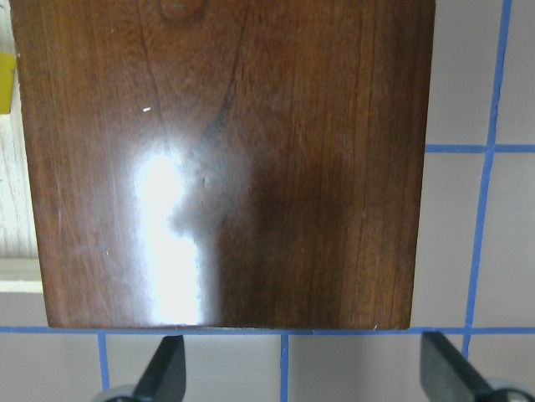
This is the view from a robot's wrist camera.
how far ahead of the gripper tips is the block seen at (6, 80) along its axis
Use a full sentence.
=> Depth-wise, along the approach, the block seen at (6, 80) lies in front of the fingers by 17.5 centimeters.
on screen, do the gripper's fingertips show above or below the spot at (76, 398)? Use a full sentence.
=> In the picture, the gripper's fingertips are above the spot at (76, 398).
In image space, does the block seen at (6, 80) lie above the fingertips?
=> Yes.
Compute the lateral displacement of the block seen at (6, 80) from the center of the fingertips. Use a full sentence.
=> The left-right offset of the block seen at (6, 80) with respect to the end effector is 23.2 centimeters to the left.
